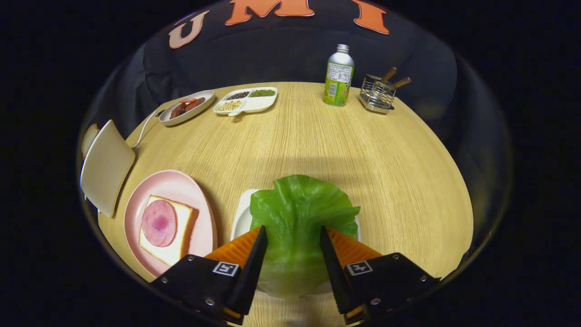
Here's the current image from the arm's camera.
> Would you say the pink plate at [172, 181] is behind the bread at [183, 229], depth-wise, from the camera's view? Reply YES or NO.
YES.
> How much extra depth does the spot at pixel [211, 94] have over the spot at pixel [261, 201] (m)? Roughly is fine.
0.24 meters.
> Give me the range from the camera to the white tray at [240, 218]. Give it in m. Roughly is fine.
0.15 meters.
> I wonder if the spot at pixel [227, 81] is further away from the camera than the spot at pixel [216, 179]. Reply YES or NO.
YES.
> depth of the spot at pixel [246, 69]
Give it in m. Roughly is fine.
0.49 meters.
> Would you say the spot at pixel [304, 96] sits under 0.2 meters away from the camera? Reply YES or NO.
NO.
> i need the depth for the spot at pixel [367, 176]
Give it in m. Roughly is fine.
0.21 meters.
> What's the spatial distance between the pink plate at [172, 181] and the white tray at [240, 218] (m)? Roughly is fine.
0.14 meters.
